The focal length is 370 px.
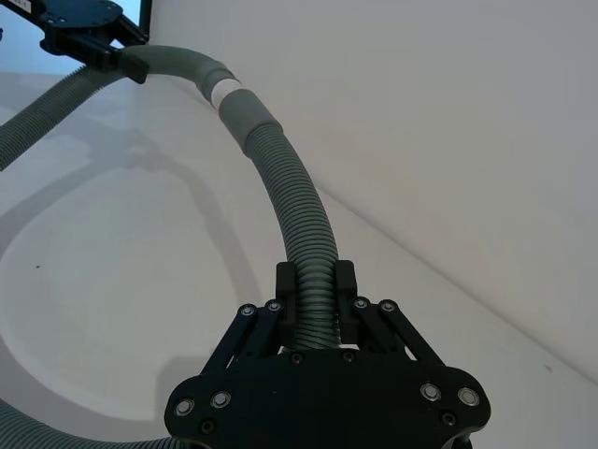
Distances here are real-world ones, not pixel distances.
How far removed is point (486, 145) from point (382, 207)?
0.162 metres

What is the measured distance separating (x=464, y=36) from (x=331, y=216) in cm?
26.5

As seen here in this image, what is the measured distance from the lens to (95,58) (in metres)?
0.247

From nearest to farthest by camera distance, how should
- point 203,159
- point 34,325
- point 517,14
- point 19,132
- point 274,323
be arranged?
point 274,323
point 19,132
point 34,325
point 517,14
point 203,159

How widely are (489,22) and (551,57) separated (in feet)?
0.238

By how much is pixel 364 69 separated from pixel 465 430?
18.29 inches

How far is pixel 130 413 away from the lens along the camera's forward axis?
0.794 ft

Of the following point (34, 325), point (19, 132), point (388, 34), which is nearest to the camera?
point (19, 132)

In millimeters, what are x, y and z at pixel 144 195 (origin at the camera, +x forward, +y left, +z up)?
(439, 188, 34)

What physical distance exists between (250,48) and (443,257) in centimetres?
43.4

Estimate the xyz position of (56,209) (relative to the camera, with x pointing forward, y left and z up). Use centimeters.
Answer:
(37.9, 25.4, 1.6)

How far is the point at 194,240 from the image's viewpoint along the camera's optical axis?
0.406 metres

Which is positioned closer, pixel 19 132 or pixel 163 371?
pixel 19 132

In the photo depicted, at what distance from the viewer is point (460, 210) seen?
0.457m

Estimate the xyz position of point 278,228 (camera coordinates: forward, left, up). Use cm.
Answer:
(46.1, 2.7, -0.5)

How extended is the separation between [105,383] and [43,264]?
0.452 ft

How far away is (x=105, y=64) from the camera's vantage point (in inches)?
9.69

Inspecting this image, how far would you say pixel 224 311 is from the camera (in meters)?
0.341

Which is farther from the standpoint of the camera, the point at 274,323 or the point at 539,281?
the point at 539,281

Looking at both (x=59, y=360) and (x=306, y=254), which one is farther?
(x=59, y=360)

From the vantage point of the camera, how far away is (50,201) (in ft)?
1.261

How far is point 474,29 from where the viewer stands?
391mm

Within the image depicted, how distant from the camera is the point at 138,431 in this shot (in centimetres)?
23.4
